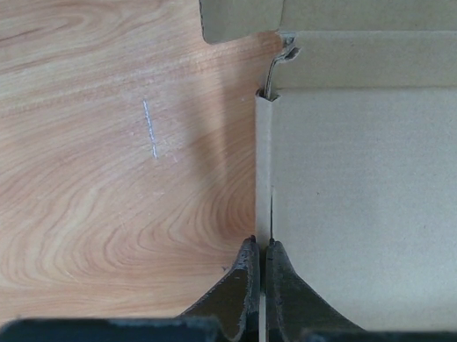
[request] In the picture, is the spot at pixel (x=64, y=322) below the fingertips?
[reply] yes
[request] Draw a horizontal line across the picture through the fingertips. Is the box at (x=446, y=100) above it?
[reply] yes
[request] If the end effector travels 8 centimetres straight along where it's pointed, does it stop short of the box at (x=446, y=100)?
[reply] no
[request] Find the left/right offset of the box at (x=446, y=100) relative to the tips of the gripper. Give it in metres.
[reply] 0.075 metres to the right
